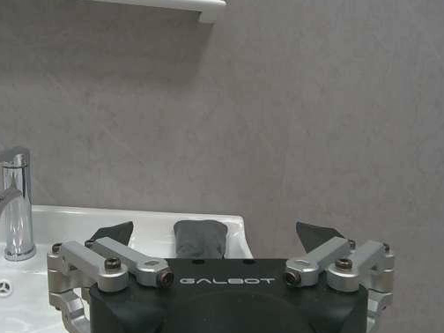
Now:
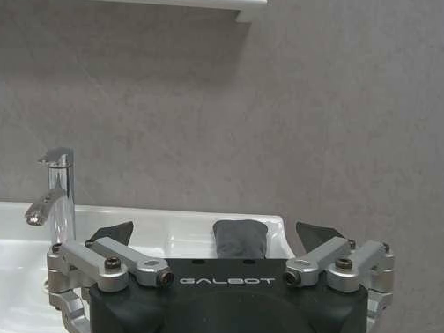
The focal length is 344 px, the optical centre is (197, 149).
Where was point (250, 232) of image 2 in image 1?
[210, 232]
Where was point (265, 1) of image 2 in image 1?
[224, 3]
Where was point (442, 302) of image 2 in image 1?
[395, 297]
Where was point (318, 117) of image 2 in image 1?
[279, 119]
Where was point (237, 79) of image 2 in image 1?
[199, 80]
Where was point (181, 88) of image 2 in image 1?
[143, 88]
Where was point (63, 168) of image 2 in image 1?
[19, 168]
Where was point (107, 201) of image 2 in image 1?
[66, 201]
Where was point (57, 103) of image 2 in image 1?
[14, 101]
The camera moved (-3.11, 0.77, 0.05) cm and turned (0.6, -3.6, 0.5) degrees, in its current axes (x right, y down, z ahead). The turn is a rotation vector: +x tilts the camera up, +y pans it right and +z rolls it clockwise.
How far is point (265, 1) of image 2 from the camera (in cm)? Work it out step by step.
Match in image 1: (224, 3)
Lens distortion: small
With the camera's turn undone = (224, 3) rotated by (-0.6, 3.6, -0.5) degrees = (244, 6)
Shift in x = 244 - 265 = -21 px
Pixels from centre = 244 - 197 = 47 px
Depth = (focal length · move right - pixels from centre · move ahead) / shift = (344 · (-3.11) - 47 · 0.05) / (-21) = (-1069.84 - 2.35) / (-21) = -1072.19 / (-21) = 51.1 cm
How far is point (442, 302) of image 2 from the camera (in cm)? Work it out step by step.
Match in image 1: (395, 297)
Lens distortion: too large to triangulate
Estimated depth ≈ 72.2 cm
